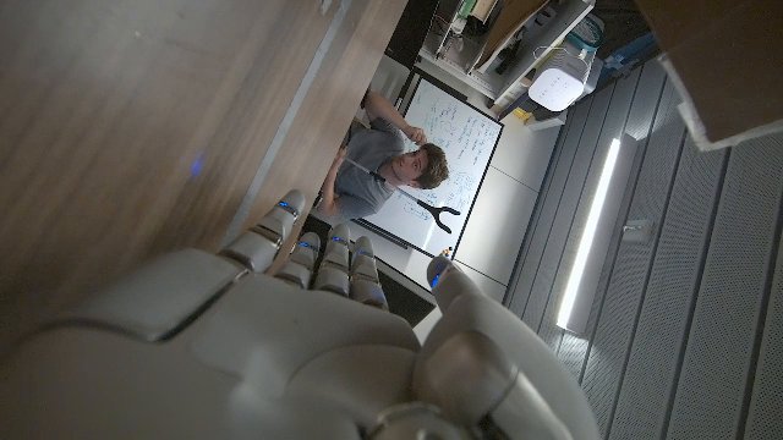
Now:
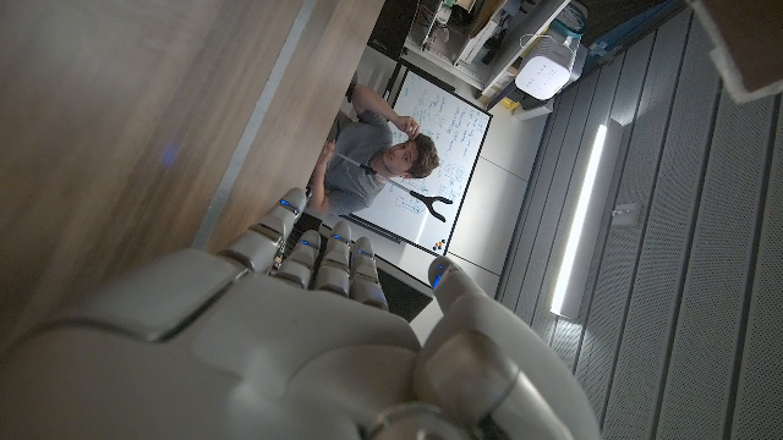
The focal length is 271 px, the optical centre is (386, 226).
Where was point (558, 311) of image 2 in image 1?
[564, 324]
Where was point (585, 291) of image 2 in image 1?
[593, 306]
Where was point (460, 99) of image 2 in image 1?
[472, 108]
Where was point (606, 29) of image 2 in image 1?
[622, 43]
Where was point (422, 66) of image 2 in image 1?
[436, 75]
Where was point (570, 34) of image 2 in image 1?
[585, 47]
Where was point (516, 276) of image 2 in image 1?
[523, 288]
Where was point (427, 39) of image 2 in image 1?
[442, 48]
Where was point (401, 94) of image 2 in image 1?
[414, 102]
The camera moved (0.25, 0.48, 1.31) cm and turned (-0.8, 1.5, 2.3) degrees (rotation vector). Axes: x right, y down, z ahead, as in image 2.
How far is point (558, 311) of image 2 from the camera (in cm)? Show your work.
Match in image 1: (564, 324)
Lens distortion: small, but non-square pixels can throw off triangulation
Depth by eye ≈ 163.6 cm
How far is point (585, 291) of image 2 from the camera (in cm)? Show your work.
Match in image 1: (593, 306)
Lens distortion: small
Without the rotation = (593, 306) rotated by (0.8, -1.5, -2.3) degrees = (584, 292)
Shift in x = 584 − 585 = -1 px, too small to triangulate
Depth by eye ≈ 163.9 cm
